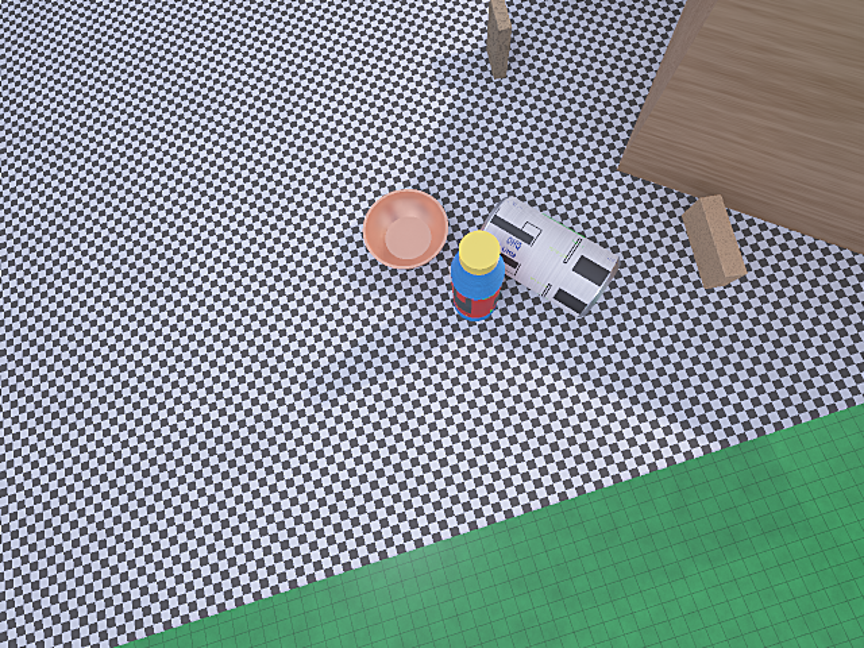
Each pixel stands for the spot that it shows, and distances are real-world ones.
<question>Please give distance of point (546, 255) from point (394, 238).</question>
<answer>Approximately 6.4 inches</answer>
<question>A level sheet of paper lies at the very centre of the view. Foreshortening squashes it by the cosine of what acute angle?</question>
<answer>Approximately 14 degrees</answer>
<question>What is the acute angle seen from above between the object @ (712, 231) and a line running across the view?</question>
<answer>Approximately 82 degrees</answer>
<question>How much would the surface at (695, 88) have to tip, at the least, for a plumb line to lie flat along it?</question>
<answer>Approximately 0 degrees</answer>
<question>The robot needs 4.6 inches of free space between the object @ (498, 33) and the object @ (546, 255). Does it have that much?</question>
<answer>Yep</answer>
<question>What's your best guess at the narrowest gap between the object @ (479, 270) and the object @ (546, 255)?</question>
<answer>Approximately 0.4 inches</answer>
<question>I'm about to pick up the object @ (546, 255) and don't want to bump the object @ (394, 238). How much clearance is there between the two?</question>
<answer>Approximately 1.1 inches</answer>
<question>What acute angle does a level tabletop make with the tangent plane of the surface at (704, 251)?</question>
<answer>Approximately 90 degrees</answer>
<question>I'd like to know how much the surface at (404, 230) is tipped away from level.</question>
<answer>Approximately 0 degrees</answer>
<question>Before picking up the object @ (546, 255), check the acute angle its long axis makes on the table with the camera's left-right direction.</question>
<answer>Approximately 35 degrees</answer>
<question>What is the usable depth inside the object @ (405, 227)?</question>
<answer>Approximately 0.9 inches</answer>
